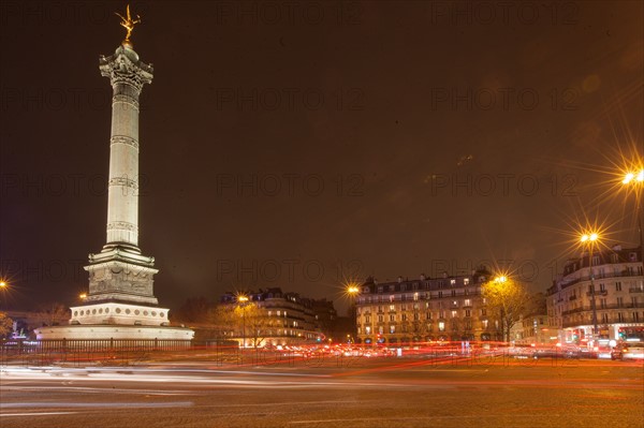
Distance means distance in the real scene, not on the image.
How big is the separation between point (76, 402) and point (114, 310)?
102ft

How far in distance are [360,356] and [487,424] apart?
37505mm

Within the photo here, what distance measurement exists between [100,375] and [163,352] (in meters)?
15.0

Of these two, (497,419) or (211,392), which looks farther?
(211,392)

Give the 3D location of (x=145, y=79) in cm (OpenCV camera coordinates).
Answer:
(-1679, -1276, 5244)

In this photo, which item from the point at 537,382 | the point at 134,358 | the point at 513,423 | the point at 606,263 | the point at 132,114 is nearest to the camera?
the point at 513,423

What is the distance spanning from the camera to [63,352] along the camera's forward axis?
3353 centimetres

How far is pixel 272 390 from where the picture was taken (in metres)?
14.8

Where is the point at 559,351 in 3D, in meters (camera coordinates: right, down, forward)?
(18.51, 10.70, 42.94)

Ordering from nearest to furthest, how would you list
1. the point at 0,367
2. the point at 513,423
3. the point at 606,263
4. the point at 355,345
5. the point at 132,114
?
the point at 513,423 → the point at 0,367 → the point at 132,114 → the point at 355,345 → the point at 606,263

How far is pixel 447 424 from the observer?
8922 mm

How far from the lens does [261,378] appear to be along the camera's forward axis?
20.0 meters

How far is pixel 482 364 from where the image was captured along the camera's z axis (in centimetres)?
3097

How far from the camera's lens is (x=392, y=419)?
9.38 meters

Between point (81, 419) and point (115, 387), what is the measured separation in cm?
678

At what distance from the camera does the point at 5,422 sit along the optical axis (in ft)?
31.9

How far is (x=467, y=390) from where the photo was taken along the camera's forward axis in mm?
14211

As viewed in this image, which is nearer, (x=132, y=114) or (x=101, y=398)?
(x=101, y=398)

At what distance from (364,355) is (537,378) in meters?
29.3

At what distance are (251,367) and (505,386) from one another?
52.4ft

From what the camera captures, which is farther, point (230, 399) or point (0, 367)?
point (0, 367)

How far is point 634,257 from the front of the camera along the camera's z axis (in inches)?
2975

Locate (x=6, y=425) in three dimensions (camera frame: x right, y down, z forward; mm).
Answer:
(-5373, 3607, 9406)
